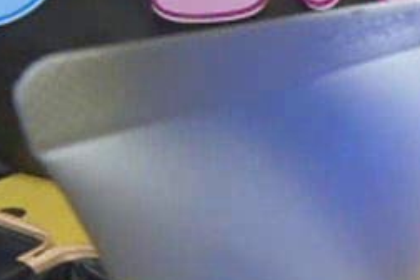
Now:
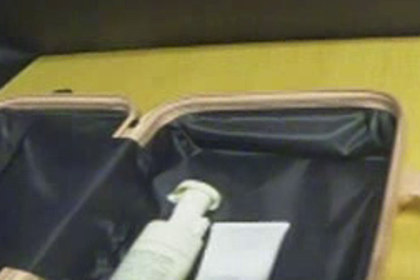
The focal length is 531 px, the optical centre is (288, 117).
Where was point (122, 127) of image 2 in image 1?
[29, 253]
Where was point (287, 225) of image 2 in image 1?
out of view
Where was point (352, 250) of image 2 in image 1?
out of view
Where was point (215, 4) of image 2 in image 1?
hidden
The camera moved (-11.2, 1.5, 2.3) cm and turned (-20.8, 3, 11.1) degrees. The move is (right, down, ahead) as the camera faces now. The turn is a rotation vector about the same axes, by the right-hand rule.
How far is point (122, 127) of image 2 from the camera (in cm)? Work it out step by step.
Match in image 1: (29, 253)
Lens distortion: too large to triangulate
Depth by eye ~ 44.9 cm
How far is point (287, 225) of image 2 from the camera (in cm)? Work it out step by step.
Match in image 1: out of view, so can't triangulate
Depth by eye ~ 37.1 cm
